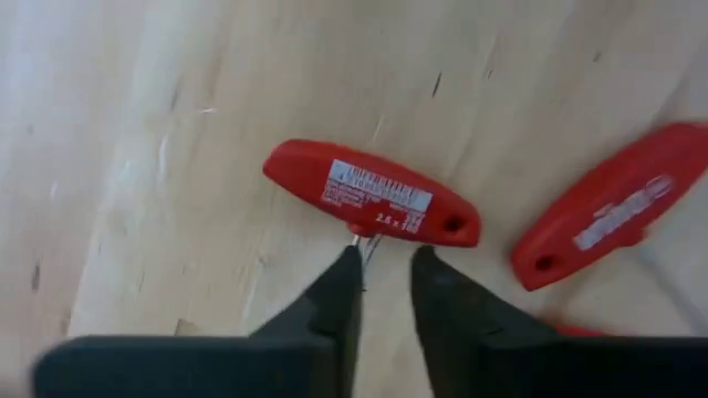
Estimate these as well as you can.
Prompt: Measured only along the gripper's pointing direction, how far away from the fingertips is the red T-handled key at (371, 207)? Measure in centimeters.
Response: 0.7 cm

